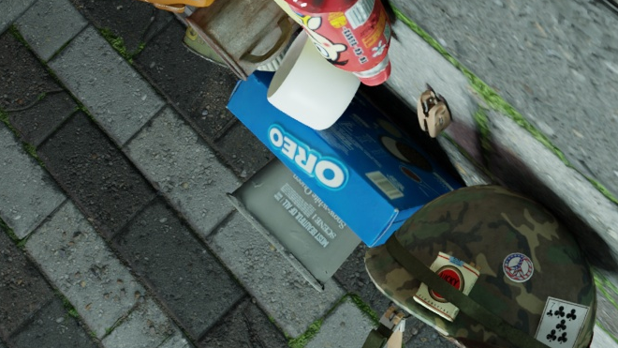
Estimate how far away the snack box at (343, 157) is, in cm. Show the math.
Opposite edges: (255, 70), (407, 219)
True size: about 24.3 cm
Size in the image = sqrt((407 - 255)^2 + (219 - 70)^2) = 213 px
Focal length: about 860 px
Distance = focal length * true size / size in the image = 860 * 24.3 / 213 = 98.1 cm
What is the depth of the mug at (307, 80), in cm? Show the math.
Opposite edges: (281, 61), (349, 104)
True size: about 8.3 cm
Size in the image = sqrt((349 - 281)^2 + (104 - 61)^2) = 80 px
Distance = focal length * true size / size in the image = 860 * 8.3 / 80 = 89.2 cm
